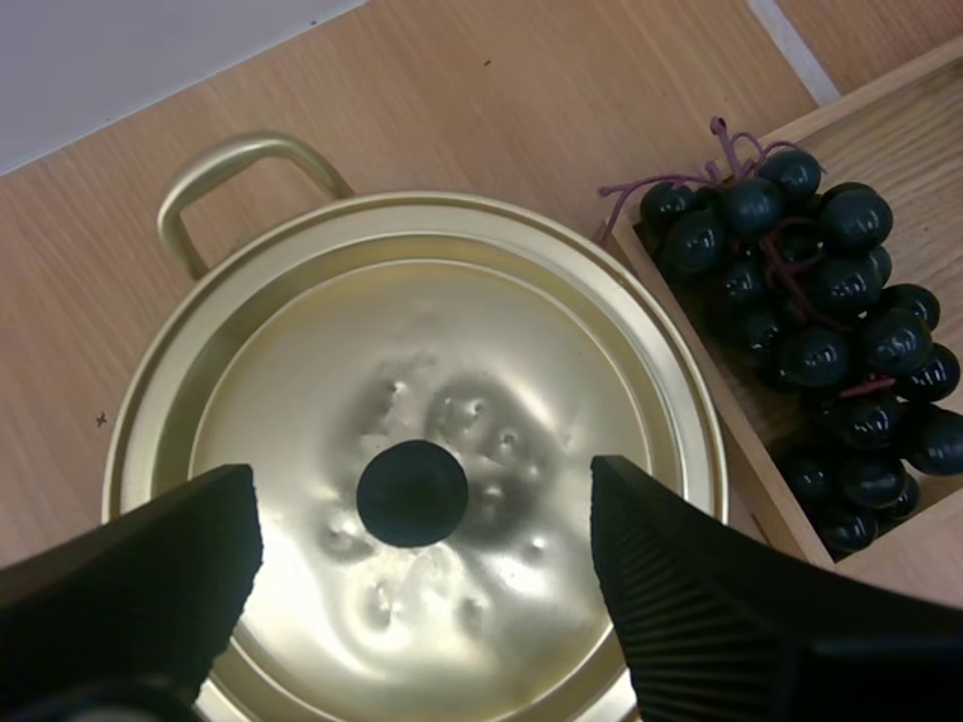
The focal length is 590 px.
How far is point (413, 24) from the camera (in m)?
0.266
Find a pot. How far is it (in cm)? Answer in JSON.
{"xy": [227, 167], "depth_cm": 15.9}
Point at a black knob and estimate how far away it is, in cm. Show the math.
Location: (411, 494)
Edges: (413, 441), (413, 548)
Span in the image = 548 − 441 = 107 px
Real span ≈ 2.5 cm
Distance from the camera = focal length × real span ÷ span in the image = 590 × 2.5 ÷ 107 = 13.8 cm
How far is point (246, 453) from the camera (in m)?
0.168
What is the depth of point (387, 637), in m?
0.157
